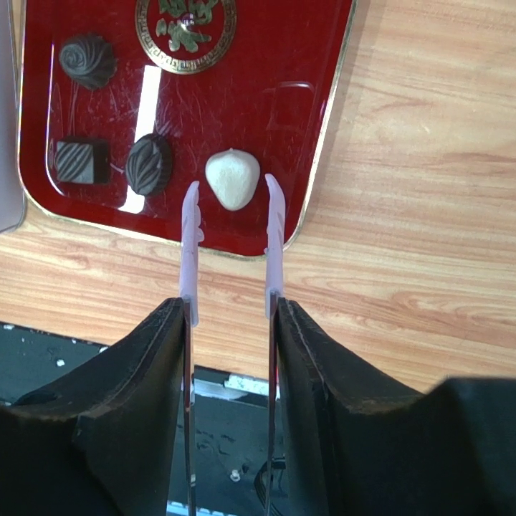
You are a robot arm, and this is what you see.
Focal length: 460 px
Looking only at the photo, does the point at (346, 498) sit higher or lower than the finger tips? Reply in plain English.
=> The point at (346, 498) is lower in the photo.
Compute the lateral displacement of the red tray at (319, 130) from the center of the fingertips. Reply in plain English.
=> It's 48 millimeters to the right.
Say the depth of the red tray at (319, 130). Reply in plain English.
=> Roughly 241 millimeters from the viewpoint.
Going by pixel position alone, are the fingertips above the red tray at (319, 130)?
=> No.
